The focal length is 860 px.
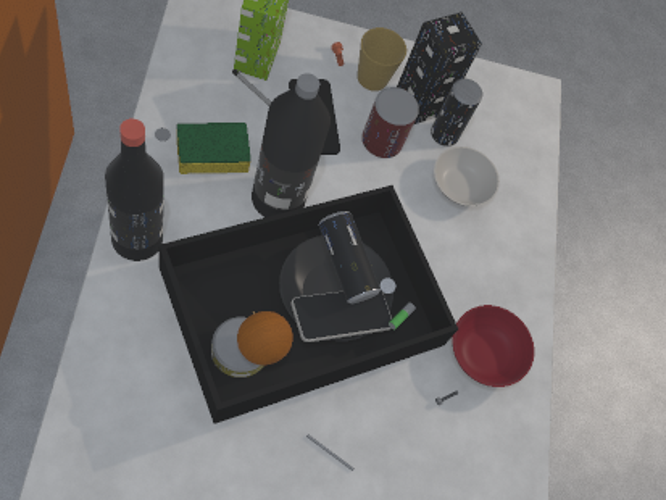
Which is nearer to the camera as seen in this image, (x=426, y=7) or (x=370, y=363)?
(x=370, y=363)

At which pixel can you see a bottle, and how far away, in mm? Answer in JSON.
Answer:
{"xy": [291, 149], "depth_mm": 1207}

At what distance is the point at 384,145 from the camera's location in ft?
4.763

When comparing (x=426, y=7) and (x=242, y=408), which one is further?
(x=426, y=7)

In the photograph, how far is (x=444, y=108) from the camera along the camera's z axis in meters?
1.458

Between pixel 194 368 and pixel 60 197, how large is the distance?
90.7 centimetres

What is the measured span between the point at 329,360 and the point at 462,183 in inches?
16.20

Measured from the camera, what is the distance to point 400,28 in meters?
2.432

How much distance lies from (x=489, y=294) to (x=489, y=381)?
6.22 inches

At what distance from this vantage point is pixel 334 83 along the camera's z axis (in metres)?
1.541

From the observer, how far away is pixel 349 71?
1.558 m

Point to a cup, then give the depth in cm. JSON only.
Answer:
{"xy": [379, 50], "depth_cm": 154.0}

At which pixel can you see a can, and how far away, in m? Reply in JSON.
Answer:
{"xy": [457, 112], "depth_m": 1.433}

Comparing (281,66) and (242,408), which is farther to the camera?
(281,66)

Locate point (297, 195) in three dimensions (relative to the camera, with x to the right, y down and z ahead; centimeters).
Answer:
(-5.4, -8.3, 133.2)

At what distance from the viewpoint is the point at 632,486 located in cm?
195.9

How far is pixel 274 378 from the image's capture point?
127.9cm

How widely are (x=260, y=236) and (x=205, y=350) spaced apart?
0.198 meters

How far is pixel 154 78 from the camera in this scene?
1.473 meters

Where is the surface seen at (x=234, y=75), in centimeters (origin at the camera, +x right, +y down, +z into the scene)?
(-16.8, -30.0, 150.3)
